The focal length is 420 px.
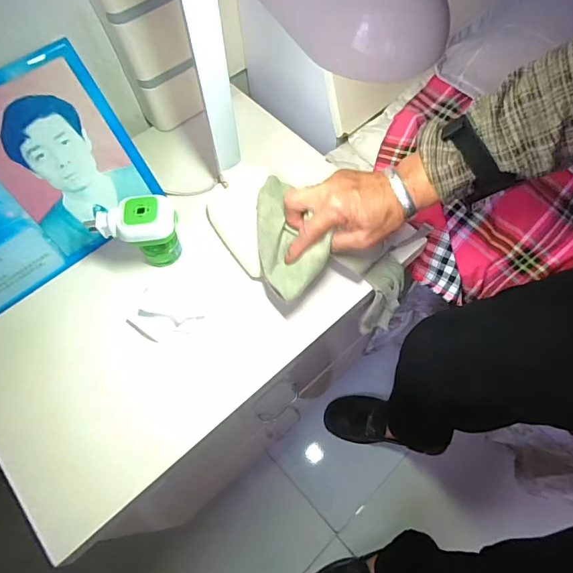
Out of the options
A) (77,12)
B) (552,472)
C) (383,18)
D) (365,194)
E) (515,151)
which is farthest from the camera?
(552,472)

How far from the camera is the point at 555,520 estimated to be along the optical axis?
0.682 meters

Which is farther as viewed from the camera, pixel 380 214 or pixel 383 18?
pixel 380 214

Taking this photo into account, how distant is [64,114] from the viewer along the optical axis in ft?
1.480

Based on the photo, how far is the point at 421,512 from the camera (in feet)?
2.546

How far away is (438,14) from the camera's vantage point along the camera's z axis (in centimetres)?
14.6

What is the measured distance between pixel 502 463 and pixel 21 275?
32.37 inches

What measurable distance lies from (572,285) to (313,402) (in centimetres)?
56.9

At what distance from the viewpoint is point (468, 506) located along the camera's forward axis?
757 mm

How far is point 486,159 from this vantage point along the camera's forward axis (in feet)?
1.204

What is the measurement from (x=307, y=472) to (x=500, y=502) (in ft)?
1.168

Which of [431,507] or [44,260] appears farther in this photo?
[431,507]

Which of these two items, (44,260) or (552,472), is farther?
(552,472)

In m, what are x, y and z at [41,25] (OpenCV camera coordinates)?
(-0.271, -0.289, 0.474)

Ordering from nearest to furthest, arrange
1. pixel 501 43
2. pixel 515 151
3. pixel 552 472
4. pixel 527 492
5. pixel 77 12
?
pixel 515 151 < pixel 77 12 < pixel 501 43 < pixel 552 472 < pixel 527 492

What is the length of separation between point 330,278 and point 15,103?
0.367m

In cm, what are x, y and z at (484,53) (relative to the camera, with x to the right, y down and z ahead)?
(26.8, -31.4, 55.2)

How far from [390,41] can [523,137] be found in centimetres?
24.5

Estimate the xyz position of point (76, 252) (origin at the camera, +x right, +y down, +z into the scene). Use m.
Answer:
(-0.251, -0.040, 0.511)

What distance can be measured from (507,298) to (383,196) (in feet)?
0.692

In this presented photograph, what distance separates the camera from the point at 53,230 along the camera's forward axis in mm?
486

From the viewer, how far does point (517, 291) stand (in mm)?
478

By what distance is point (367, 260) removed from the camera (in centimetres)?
45.4
